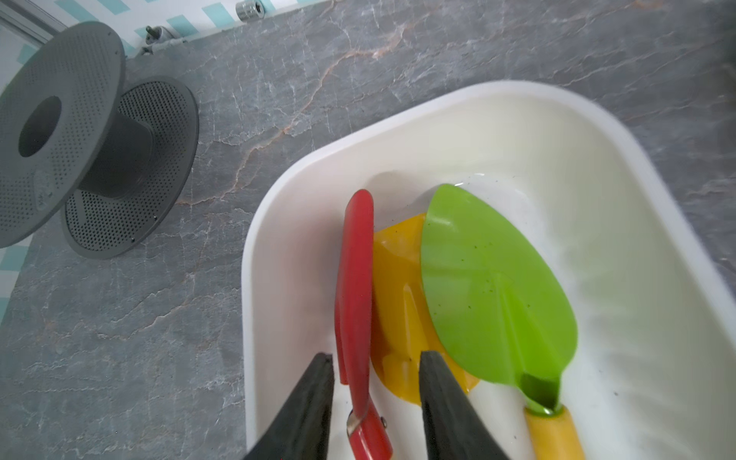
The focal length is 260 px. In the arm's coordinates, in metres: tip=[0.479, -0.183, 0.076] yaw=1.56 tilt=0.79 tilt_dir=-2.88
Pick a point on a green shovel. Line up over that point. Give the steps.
Green shovel: pixel (489, 287)
Spot straight below the gripper: (392, 350)
Error right in the picture: about 0.048 m
Error up in the picture: about 0.028 m
Picture right, in the arm's axes = (cos(yaw), sin(yaw)) = (cos(1.56), sin(1.56)) = (0.011, 1.000)
Picture up, in the arm's axes = (-sin(yaw), cos(yaw)) = (-1.000, 0.011)
Move = error right * picture right + error up * picture up = 0.048 * (0.011, 1.000) + 0.028 * (-1.000, 0.011) = (-0.027, 0.048) m
Goal = tip + move = (0.479, -0.183) + (-0.027, 0.048) = (0.452, -0.135) m
Length of the move = sqrt((-0.027)^2 + 0.048^2) = 0.055 m
Already lined up (within 0.02 m)? 0.055 >= 0.02, so no
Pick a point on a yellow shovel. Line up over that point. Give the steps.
Yellow shovel: pixel (398, 287)
Spot straight below the gripper: (392, 350)
Error right in the picture: about 0.004 m
Error up in the picture: about 0.029 m
Picture right, in the arm's axes = (cos(yaw), sin(yaw)) = (cos(1.56), sin(1.56)) = (0.011, 1.000)
Picture up, in the arm's axes = (-sin(yaw), cos(yaw)) = (-1.000, 0.011)
Move = error right * picture right + error up * picture up = 0.004 * (0.011, 1.000) + 0.029 * (-1.000, 0.011) = (-0.029, 0.004) m
Goal = tip + move = (0.479, -0.183) + (-0.029, 0.004) = (0.450, -0.179) m
Length of the move = sqrt((-0.029)^2 + 0.004^2) = 0.029 m
Already lined up (within 0.02 m)? 0.029 >= 0.02, so no
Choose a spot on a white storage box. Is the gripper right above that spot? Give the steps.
White storage box: pixel (248, 303)
Spot straight below the gripper: (392, 350)
Error right in the picture: about -0.055 m
Error up in the picture: about 0.021 m
Picture right, in the arm's axes = (cos(yaw), sin(yaw)) = (cos(1.56), sin(1.56)) = (0.011, 1.000)
Picture up, in the arm's axes = (-sin(yaw), cos(yaw)) = (-1.000, 0.011)
Move = error right * picture right + error up * picture up = -0.055 * (0.011, 1.000) + 0.021 * (-1.000, 0.011) = (-0.022, -0.055) m
Goal = tip + move = (0.479, -0.183) + (-0.022, -0.055) = (0.457, -0.238) m
Length of the move = sqrt((-0.022)^2 + (-0.055)^2) = 0.059 m
Lined up (within 0.02 m)? 0.059 >= 0.02, so no
